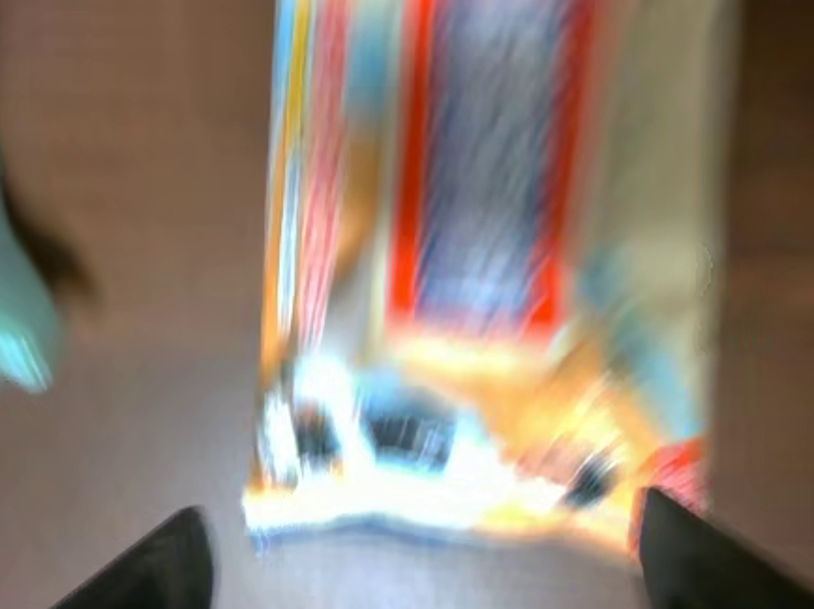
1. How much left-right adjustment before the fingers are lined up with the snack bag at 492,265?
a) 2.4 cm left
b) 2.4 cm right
b)
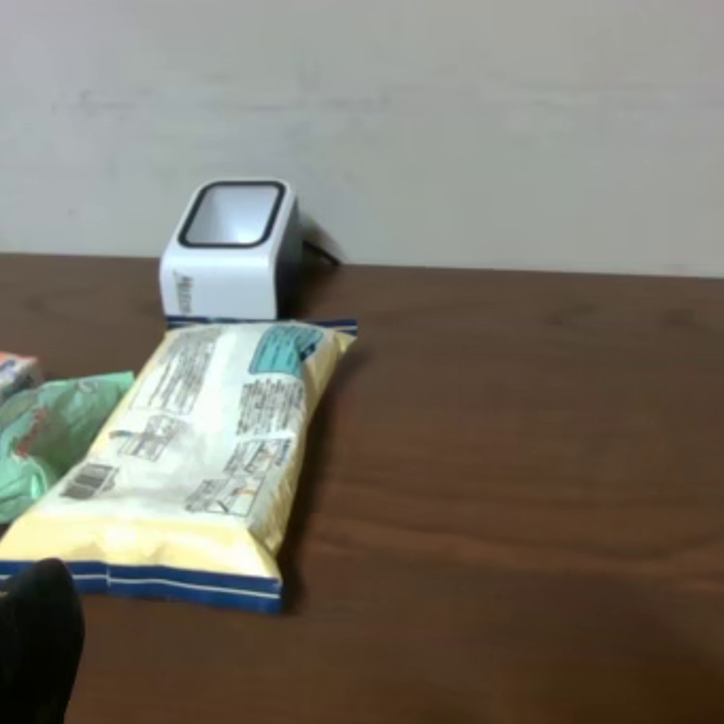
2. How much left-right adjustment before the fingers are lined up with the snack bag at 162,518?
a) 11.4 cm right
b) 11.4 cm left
b)
